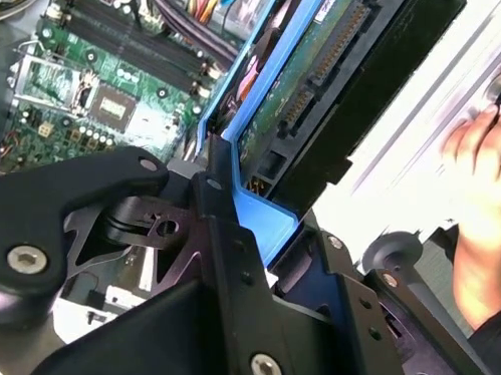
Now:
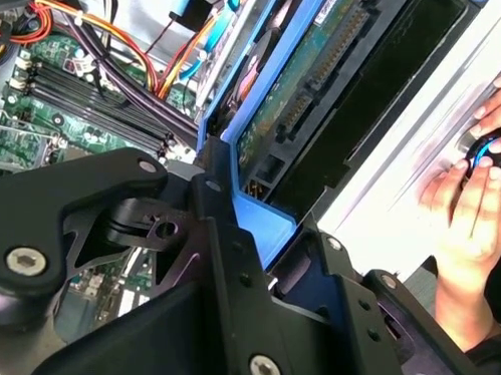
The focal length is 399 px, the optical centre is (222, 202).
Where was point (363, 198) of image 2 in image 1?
[390, 148]
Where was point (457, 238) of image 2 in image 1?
[482, 183]
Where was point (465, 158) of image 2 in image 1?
[494, 103]
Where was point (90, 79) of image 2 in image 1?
[127, 11]
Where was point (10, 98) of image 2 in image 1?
[45, 31]
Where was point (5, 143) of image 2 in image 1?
[37, 81]
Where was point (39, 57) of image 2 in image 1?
out of view
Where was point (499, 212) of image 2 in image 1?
out of view
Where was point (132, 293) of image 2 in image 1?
hidden
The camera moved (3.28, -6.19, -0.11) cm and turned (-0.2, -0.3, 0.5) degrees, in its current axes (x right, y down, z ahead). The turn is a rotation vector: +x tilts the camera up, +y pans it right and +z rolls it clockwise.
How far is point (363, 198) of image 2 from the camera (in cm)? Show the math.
In image 1: (390, 148)
Lens distortion: small
With the camera's turn undone = (390, 148) rotated by (0.2, 0.3, -0.5) degrees = (392, 145)
Disparity in y = 145 - 198 = -53 px
Pixels from centre = 145 - 202 = -57 px
Depth = (focal length · move down - pixels from centre · move ahead) / disparity = (399 · (-6.19) - (-57) · (-0.11)) / (-53) = (-2469.81 - 6.27) / (-53) = -2476.08 / (-53) = 46.7 cm
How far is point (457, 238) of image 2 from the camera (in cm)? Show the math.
In image 1: (482, 183)
Lens distortion: small
With the camera's turn undone = (482, 183) rotated by (0.2, 0.3, -0.5) degrees = (485, 179)
Disparity in y = 179 - 238 = -59 px
Pixels from centre = 179 - 202 = -23 px
Depth = (focal length · move down - pixels from centre · move ahead) / disparity = (399 · (-6.19) - (-23) · (-0.11)) / (-59) = (-2469.81 - 2.53) / (-59) = -2472.34 / (-59) = 41.9 cm
